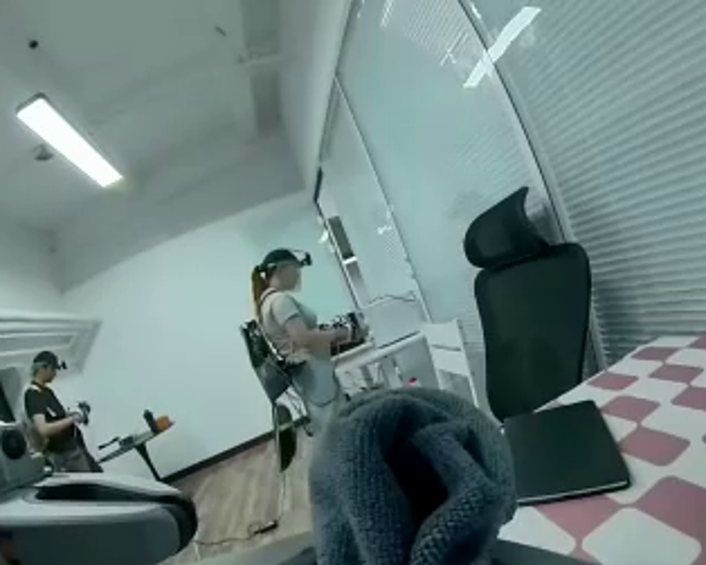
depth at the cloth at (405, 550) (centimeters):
6.0
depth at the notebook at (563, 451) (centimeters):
34.4
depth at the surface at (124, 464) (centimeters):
289.7
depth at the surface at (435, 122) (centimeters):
125.0
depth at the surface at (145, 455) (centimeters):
254.3
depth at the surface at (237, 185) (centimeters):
377.4
